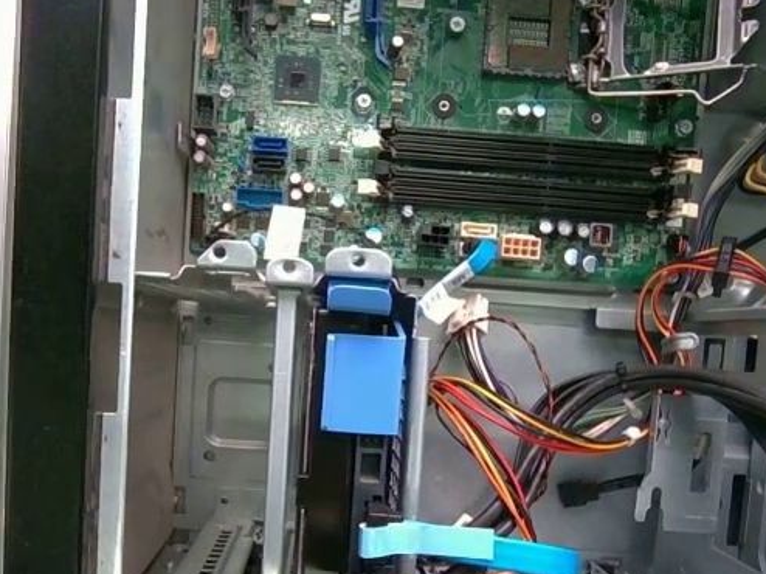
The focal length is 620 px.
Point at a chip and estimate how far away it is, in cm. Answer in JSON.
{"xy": [529, 22], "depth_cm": 30.2}
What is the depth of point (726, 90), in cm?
28.5
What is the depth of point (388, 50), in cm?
29.8
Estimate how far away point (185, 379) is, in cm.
32.2
